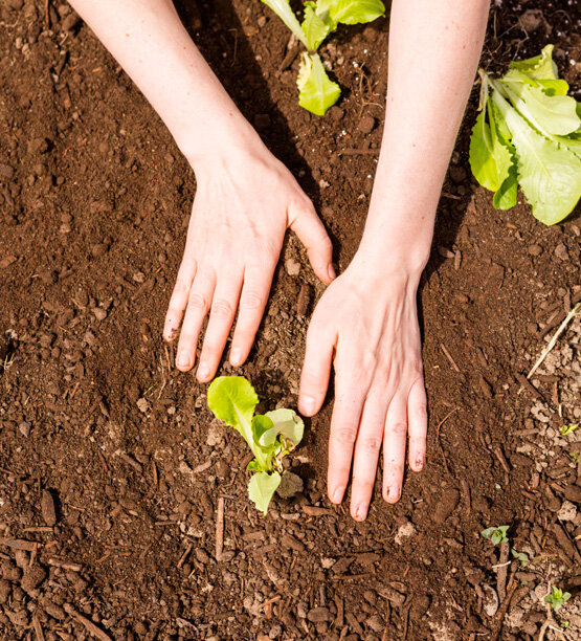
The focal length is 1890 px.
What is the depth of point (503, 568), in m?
1.340
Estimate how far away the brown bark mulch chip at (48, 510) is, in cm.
134.7
